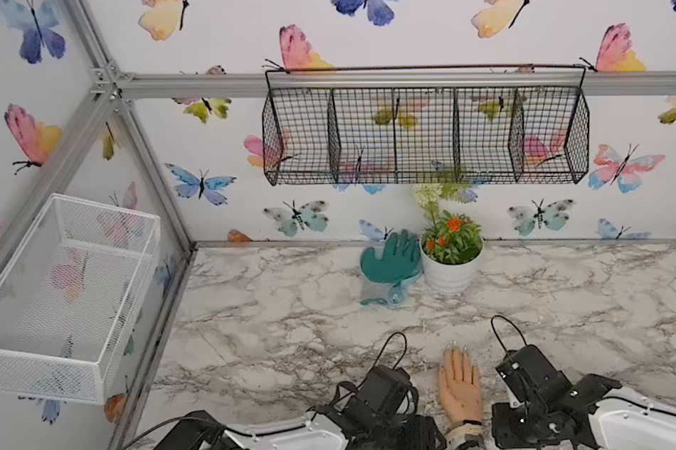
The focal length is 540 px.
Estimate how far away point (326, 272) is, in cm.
118.0
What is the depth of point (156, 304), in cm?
117.8
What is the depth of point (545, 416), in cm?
67.0
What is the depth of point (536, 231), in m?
1.248
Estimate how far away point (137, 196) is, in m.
1.081
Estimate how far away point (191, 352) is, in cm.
105.9
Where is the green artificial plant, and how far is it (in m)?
(452, 239), 1.001 m
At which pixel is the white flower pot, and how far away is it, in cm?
(446, 279), 109.8 cm
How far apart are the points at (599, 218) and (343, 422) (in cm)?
82.4
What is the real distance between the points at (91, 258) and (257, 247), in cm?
37.1
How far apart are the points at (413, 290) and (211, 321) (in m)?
0.422
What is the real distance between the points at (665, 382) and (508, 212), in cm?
48.4
